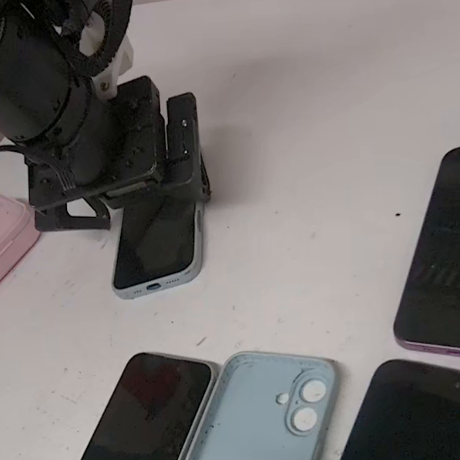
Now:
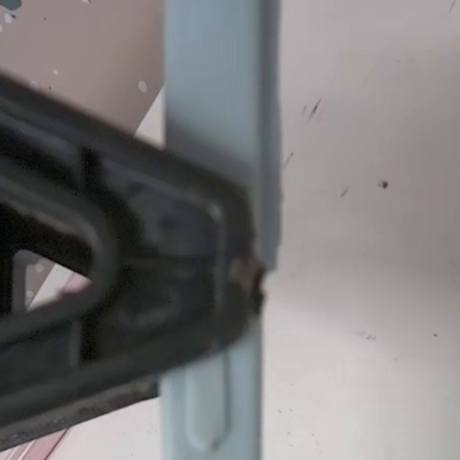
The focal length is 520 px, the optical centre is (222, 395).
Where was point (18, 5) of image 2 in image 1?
out of view
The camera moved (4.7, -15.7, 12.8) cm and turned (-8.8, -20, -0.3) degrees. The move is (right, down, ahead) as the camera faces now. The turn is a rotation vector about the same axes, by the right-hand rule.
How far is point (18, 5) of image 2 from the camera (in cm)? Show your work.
Same point in image 1: out of view, so can't triangulate
Depth by eye ~ 48.6 cm
